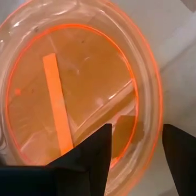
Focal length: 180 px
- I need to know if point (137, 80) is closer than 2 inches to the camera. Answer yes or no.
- No
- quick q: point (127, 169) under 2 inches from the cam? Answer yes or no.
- No
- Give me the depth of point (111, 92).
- 5.1 inches
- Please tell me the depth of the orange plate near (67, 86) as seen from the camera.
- 5.8 inches
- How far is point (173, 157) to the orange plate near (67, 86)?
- 3.8 inches
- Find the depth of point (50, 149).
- 6.1 inches
